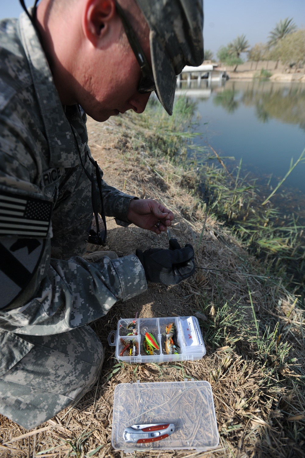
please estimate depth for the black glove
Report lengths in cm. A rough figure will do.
61 centimetres.
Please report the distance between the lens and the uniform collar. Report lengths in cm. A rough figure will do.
Its depth is about 43 centimetres.
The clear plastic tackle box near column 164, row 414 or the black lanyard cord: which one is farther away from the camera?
The black lanyard cord is the farther one.
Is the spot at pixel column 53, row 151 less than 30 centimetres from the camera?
No.
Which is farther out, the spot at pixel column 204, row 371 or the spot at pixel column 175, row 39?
The farther one is the spot at pixel column 204, row 371.
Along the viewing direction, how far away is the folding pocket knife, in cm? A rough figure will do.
48 centimetres, roughly.
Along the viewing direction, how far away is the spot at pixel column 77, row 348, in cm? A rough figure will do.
Roughly 54 centimetres.
